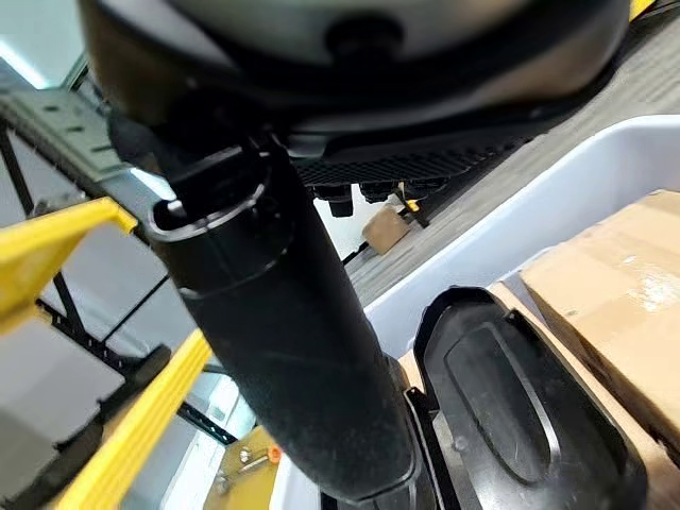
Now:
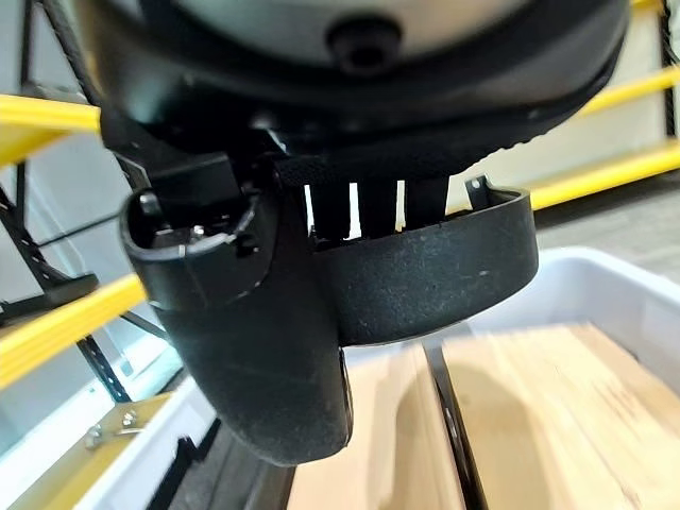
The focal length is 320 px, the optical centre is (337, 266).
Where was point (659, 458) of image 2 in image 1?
out of view
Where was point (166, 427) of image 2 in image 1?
hidden
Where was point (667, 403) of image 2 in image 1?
out of view
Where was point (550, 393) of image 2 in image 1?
[657, 272]
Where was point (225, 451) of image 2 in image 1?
hidden
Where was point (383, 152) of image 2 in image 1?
on the gripper
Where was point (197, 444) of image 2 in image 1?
hidden
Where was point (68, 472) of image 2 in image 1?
out of view
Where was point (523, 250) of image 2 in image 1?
moved
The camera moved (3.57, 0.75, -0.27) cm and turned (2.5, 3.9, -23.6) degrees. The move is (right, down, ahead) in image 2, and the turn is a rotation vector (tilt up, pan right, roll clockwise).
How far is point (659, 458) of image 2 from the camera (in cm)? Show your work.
In image 1: out of view, so can't triangulate
Depth ≈ 21.0 cm
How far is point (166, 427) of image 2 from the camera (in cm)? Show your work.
In image 1: hidden, so can't triangulate
Depth ≈ 36.1 cm
